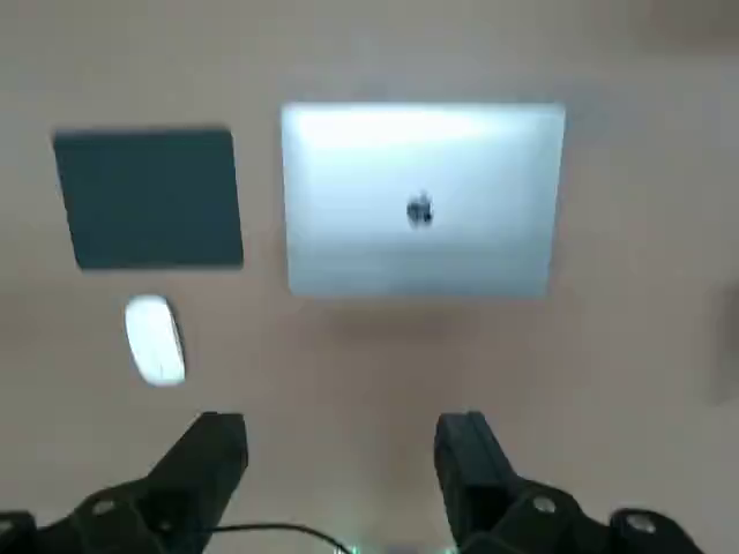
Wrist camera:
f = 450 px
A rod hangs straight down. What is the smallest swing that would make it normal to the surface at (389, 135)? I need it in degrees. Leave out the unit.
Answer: 1
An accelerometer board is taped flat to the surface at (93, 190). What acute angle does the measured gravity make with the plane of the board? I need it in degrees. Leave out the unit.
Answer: 89
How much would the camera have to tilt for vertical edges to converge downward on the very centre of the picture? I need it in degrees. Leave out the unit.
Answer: 15
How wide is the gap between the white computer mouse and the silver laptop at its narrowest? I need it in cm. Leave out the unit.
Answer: 14
